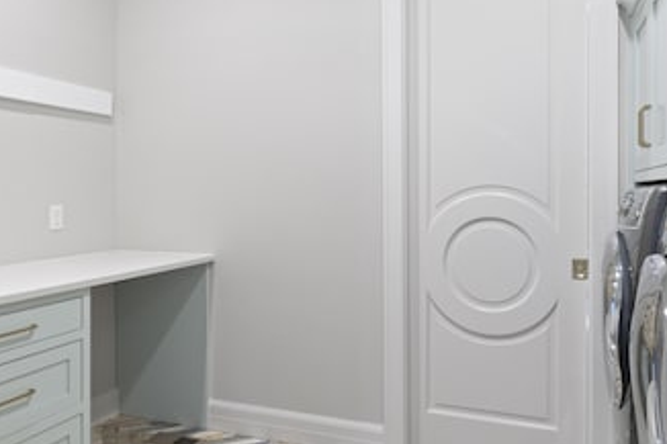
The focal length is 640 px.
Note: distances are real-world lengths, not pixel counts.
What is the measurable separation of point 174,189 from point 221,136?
352 millimetres

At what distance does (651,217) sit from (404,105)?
4.18 ft

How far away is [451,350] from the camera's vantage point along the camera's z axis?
2.58 meters

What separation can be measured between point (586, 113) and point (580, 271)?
1.88ft

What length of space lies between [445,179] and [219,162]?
1023mm

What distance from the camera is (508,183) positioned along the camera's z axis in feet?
7.95

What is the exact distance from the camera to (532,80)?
2.36 metres

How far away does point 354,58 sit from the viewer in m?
2.59

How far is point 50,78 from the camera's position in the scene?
2.73 metres

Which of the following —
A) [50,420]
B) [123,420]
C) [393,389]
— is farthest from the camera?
[123,420]

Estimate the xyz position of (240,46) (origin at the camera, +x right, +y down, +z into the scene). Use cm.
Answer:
(-41, -78, 282)

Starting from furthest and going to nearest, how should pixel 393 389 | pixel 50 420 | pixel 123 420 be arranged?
pixel 123 420, pixel 393 389, pixel 50 420

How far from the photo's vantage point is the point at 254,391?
2868mm

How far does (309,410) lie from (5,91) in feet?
5.82

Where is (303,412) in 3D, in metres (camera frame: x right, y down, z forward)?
(-0.12, 0.81, 2.77)

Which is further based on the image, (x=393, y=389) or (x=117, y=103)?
(x=117, y=103)

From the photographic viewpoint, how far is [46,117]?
8.98 ft

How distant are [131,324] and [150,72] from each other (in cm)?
120

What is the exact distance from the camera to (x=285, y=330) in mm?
2792

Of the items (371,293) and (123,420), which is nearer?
(371,293)

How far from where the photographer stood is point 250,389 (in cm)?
288

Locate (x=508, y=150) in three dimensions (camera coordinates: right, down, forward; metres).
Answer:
(0.67, -0.28, 2.41)

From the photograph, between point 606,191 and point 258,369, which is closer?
point 606,191
